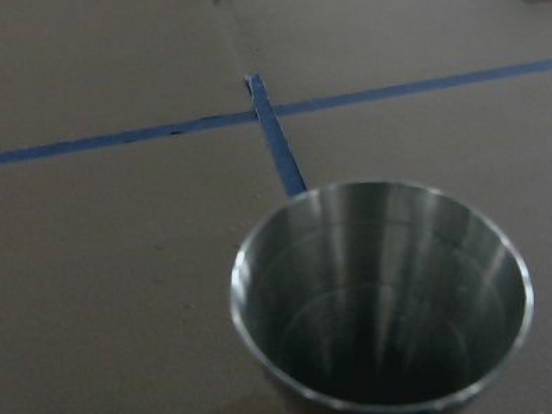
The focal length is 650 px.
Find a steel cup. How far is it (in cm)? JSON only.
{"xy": [338, 283], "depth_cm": 18.7}
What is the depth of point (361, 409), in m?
0.142
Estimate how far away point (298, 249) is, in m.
0.179
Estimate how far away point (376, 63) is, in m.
0.390
